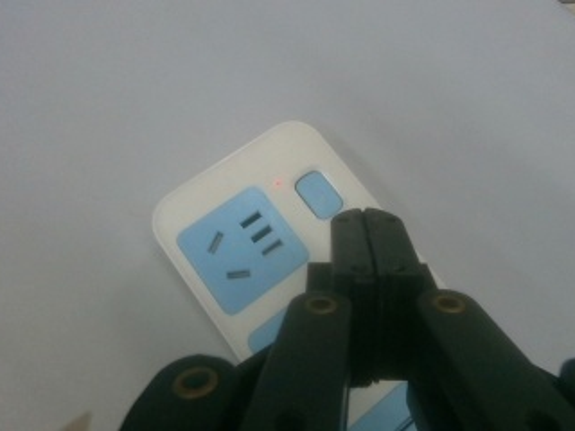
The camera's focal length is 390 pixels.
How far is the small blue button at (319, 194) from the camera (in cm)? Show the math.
True size ≈ 1.1 cm
Endpoints: (307, 205), (331, 185)
Size in the image = √((331 − 307)² + (205 − 185)²) = 31 px
Depth = focal length × true size ÷ size in the image = 390 × 1.1 ÷ 31 = 13.8 cm
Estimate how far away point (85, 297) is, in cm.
15.4
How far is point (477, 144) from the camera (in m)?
0.19
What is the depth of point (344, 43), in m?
0.20
